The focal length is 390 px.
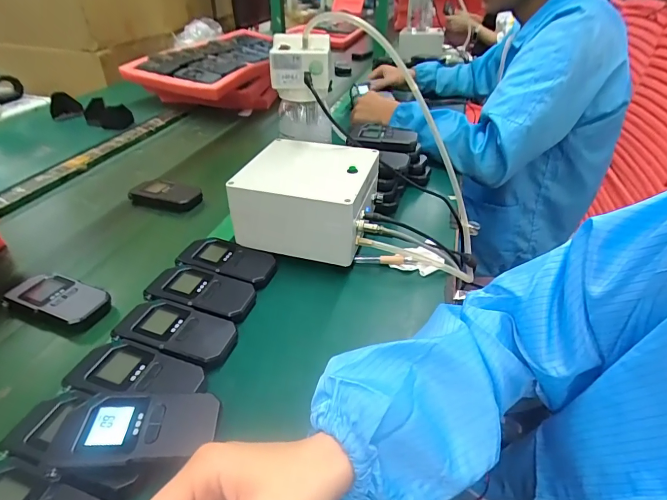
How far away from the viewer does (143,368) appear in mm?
361

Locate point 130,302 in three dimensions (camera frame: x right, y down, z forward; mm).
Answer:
(-312, 81, 601)

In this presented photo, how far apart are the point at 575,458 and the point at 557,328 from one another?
9.6 cm

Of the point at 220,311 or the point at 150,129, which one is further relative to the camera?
the point at 150,129

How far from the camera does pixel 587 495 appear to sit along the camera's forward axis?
276 millimetres

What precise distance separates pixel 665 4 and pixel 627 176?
563 millimetres

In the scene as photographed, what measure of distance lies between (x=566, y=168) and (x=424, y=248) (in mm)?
467

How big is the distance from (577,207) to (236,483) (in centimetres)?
86.5

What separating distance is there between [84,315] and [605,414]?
48.1cm

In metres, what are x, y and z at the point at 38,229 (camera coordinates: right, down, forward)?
(-0.443, -0.031, 0.588)

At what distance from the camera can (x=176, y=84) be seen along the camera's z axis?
0.916m

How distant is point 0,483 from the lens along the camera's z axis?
0.916 feet

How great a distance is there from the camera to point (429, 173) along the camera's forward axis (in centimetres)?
67.6

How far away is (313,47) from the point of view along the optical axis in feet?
1.718

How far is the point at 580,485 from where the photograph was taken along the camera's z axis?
0.284 metres

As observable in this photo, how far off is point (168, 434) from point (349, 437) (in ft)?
0.471

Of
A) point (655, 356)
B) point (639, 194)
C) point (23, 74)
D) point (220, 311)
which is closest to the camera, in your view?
point (655, 356)

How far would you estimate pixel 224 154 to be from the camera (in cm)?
88.1

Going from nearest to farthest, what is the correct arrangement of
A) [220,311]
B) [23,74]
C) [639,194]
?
[220,311]
[23,74]
[639,194]

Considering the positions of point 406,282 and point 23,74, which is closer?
point 406,282

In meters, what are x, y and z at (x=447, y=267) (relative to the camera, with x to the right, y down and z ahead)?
(0.144, 0.023, 0.495)

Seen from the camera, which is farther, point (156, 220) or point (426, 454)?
point (156, 220)

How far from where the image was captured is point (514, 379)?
1.083 feet
